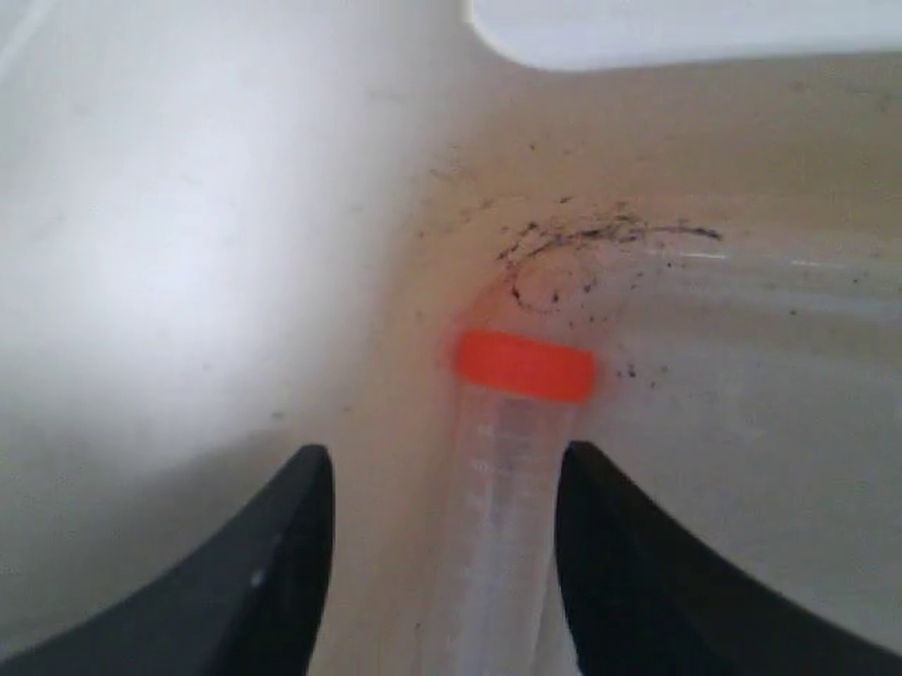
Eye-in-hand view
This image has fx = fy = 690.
1. will need to grip the orange cap, how wide is it
Approximately 1.4 cm
2. So how long's the orange cap?
Approximately 3.6 cm
